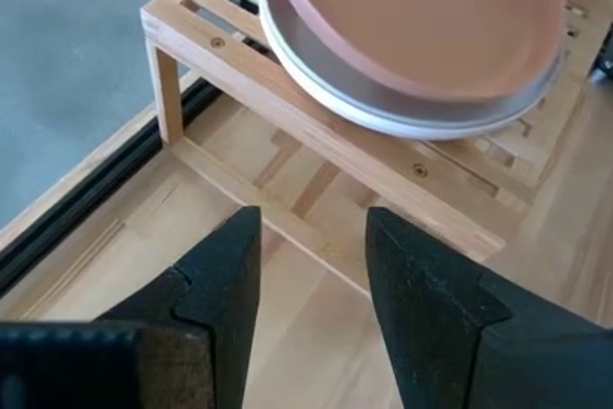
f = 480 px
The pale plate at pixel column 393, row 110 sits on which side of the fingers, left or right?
Right, I think.
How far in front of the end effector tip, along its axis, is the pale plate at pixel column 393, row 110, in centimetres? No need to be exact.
14 cm.
